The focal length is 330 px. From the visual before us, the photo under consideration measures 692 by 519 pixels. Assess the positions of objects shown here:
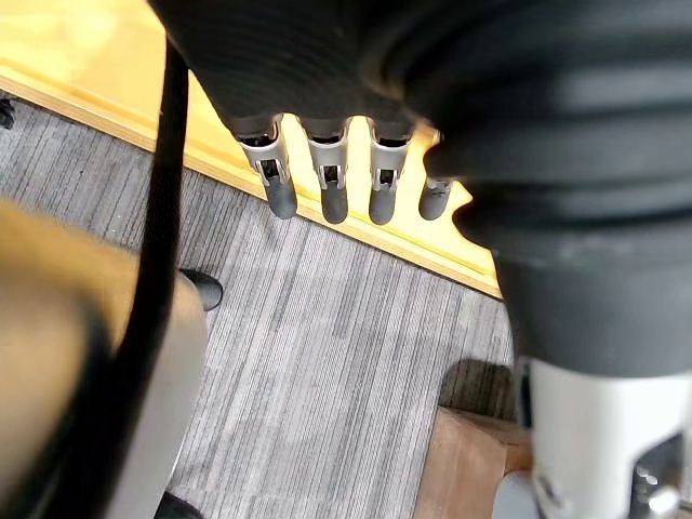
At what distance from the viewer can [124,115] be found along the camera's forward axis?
30.4cm

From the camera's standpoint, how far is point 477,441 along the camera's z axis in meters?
0.550

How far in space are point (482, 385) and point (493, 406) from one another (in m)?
0.057

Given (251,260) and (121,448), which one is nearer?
(121,448)

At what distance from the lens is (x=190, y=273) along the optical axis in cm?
48.3

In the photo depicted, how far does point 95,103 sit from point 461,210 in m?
0.376

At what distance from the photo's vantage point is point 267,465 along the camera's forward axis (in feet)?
1.757

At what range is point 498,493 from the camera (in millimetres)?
484

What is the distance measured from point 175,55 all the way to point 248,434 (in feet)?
1.841

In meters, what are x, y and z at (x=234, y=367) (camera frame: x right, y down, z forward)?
(-0.194, 0.153, 0.518)

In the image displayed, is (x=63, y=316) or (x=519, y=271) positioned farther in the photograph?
(x=63, y=316)

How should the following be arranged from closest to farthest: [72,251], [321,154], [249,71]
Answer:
1. [249,71]
2. [72,251]
3. [321,154]

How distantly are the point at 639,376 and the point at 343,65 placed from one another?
7.3 cm

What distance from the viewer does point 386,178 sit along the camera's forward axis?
0.153 meters

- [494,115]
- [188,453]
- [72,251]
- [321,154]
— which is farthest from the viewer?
[188,453]

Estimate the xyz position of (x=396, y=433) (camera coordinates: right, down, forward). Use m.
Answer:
(0.077, 0.310, 0.623)

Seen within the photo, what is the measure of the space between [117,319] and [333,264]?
499 mm

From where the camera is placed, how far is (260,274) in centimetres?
53.3

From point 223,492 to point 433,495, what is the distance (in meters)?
0.369

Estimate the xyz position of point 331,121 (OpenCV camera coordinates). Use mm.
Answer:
(-8, -50, 108)

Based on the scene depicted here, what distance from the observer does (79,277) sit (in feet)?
0.279

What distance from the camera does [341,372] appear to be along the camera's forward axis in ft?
1.917

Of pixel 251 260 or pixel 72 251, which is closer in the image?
pixel 72 251
